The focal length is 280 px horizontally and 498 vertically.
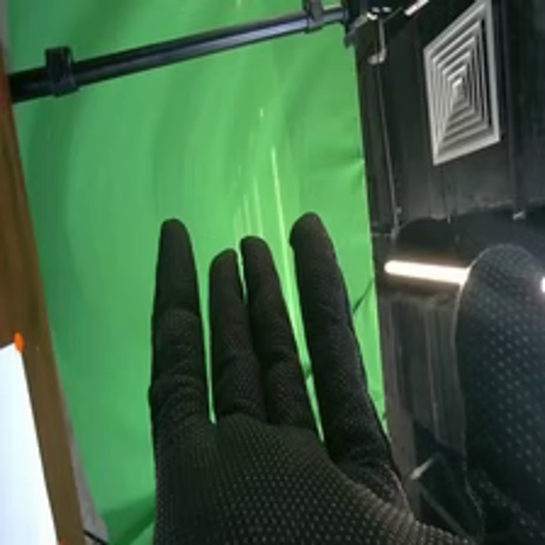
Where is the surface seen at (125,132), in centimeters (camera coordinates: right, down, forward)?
(-61.9, -32.1, 112.9)

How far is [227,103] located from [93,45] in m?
0.55

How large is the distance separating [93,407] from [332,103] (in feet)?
4.30

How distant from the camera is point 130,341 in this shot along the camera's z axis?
1181 millimetres

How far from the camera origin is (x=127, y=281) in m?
1.17

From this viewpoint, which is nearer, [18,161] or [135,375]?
[18,161]

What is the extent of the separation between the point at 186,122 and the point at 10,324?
3.187 ft

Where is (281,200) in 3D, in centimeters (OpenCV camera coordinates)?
(2.8, -18.5, 129.5)

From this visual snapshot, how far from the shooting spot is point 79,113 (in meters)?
1.09

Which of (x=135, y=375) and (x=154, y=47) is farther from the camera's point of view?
(x=135, y=375)

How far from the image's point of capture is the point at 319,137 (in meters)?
1.31

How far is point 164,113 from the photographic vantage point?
1.16 metres

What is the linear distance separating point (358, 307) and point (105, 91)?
1.26 m

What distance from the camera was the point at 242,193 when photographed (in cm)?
126.4

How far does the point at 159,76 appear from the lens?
114.9cm

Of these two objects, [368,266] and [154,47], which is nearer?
[154,47]

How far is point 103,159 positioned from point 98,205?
0.11 meters

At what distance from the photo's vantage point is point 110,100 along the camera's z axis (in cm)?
110.8

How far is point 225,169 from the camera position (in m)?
1.25

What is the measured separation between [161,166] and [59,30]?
19.24 inches

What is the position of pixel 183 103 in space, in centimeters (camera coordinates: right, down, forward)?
(-39.4, -40.7, 118.3)
